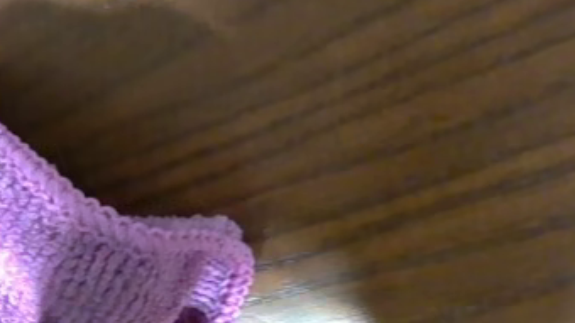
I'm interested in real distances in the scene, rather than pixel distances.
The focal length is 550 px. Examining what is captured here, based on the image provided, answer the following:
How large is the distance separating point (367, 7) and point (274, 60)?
0.019 meters

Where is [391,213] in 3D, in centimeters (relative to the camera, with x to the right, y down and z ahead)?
(1.9, 1.0, 10.5)

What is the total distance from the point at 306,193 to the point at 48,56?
0.065 meters

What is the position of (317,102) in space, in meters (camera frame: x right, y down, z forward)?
(0.005, -0.011, 0.106)

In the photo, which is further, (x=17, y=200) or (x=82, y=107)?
(x=82, y=107)

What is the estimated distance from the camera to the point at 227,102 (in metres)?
0.109

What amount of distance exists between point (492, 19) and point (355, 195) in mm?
38

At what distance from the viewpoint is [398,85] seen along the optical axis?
0.336 feet

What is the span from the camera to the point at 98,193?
0.118 meters

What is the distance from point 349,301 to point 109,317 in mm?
46

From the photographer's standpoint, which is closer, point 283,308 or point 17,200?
point 17,200

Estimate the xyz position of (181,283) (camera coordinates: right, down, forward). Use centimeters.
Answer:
(-1.8, 2.1, 9.3)

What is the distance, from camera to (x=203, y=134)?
0.365 ft

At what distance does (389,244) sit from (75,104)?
0.073m

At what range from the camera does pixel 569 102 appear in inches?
3.81

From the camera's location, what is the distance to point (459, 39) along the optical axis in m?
0.099

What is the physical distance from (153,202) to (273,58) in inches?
1.55

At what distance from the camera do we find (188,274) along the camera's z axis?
0.094m

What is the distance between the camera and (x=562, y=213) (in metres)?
0.099

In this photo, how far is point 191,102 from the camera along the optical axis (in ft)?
0.364
